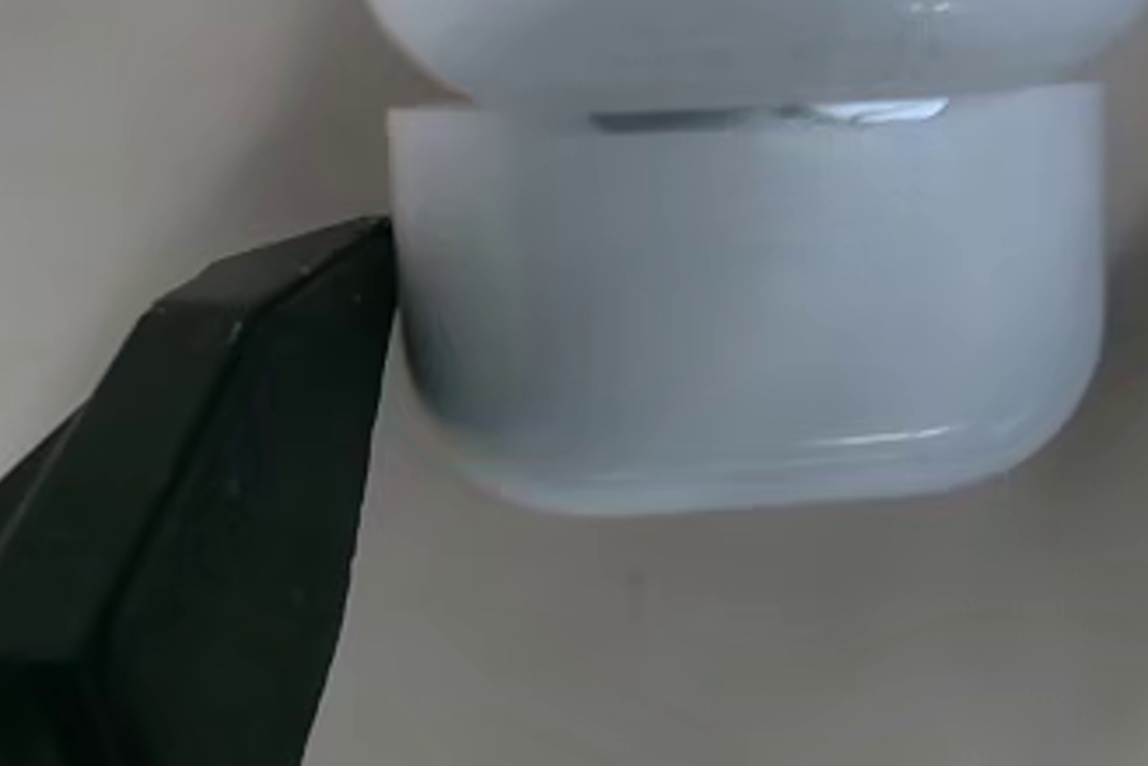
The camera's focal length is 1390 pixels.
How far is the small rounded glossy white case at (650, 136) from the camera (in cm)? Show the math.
Actual size: about 4.4 cm
Endpoints: (391, 139), (1102, 133)
Size in the image = sqrt((1102 - 391)^2 + (139 - 133)^2) = 711 px
Depth = focal length * actual size / size in the image = 1390 * 4.4 / 711 = 8.6 cm
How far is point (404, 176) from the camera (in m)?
0.084
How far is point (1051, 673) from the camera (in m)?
0.094
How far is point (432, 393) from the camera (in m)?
0.089
